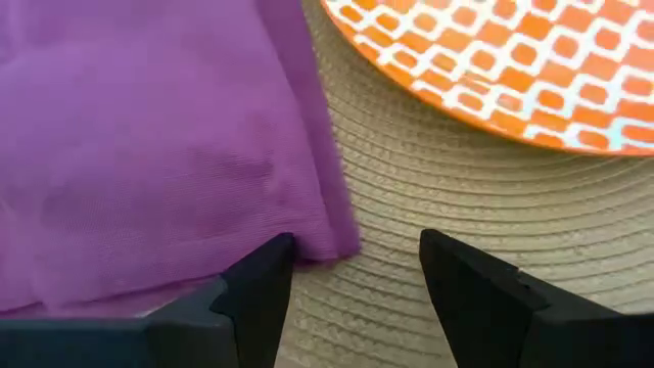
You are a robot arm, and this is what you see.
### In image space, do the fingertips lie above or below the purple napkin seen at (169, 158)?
below

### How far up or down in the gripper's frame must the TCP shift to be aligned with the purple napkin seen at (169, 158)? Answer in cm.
up 2.4 centimetres

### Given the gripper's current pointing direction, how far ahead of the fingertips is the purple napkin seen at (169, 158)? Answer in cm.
1.9 centimetres

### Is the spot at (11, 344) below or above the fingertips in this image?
below

